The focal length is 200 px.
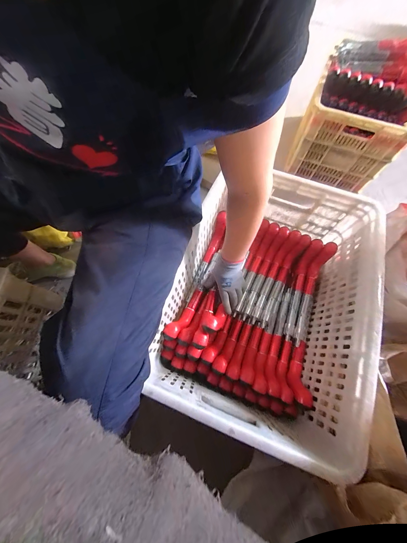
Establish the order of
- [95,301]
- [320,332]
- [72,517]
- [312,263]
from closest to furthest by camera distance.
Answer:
[72,517]
[95,301]
[320,332]
[312,263]

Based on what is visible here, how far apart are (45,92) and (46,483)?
0.866 feet

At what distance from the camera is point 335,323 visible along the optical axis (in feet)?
1.664

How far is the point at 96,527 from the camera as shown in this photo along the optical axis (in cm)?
9.7

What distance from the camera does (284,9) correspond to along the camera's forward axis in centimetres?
12.2

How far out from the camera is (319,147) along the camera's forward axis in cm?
79.3

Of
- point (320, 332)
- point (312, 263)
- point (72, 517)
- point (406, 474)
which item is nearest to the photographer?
point (72, 517)

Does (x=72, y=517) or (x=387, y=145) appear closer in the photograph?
(x=72, y=517)

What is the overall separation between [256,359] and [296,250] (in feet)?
1.219

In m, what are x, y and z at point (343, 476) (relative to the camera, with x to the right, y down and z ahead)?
(0.219, 0.321, 0.307)

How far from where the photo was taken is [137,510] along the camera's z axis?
10.6 centimetres

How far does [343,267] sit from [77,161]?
2.149ft

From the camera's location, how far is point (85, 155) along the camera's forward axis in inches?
8.14

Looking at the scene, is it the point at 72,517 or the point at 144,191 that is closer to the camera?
the point at 72,517

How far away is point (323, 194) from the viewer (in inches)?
20.89

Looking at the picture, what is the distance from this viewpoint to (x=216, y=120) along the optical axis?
183 mm

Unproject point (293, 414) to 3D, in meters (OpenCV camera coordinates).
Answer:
(0.233, 0.372, 0.510)

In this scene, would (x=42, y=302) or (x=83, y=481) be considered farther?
(x=42, y=302)

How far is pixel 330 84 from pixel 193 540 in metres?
1.098

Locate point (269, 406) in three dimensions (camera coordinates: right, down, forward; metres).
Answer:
(0.166, 0.342, 0.497)

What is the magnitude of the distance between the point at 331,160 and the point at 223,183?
1.988ft

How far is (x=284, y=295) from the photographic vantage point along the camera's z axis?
0.653 m

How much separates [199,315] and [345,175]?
871 mm
